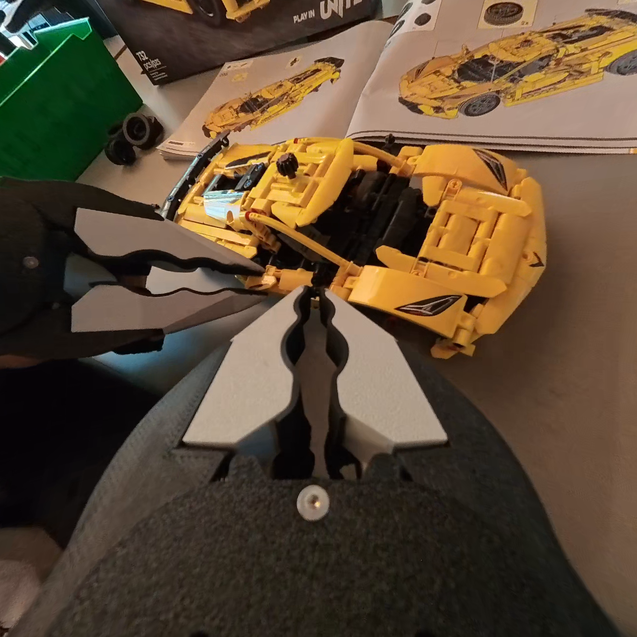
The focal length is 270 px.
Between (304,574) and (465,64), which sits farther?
(465,64)

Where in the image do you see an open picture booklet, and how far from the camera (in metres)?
(396, 86), 0.252 metres

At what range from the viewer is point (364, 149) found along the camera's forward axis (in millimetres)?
168

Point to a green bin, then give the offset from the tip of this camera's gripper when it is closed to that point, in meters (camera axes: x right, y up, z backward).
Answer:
(58, 106), offset (-0.367, 0.284, -0.226)

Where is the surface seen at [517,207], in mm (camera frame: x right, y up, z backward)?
(107, 60, -144)

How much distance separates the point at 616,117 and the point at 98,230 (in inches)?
13.40

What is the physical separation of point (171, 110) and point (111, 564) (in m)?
0.562

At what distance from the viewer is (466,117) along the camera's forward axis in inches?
8.59

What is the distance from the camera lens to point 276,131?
11.52 inches

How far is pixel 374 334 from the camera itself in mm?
99

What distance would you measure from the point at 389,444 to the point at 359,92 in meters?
0.333

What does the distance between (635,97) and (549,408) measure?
23.0cm

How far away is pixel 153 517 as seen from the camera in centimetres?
4.8

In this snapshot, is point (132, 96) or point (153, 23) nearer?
point (153, 23)

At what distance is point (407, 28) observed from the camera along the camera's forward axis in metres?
0.259

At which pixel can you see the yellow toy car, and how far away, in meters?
(362, 220), 0.170 meters

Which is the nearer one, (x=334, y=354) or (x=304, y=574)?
(x=304, y=574)

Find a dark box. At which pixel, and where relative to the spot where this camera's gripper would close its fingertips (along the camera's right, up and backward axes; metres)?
(241, 34), offset (-0.108, 0.386, -0.225)

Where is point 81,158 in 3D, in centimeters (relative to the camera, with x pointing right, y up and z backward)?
(-37.5, 25.3, -42.3)

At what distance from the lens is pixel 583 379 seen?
139 mm

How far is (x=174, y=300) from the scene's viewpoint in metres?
0.151
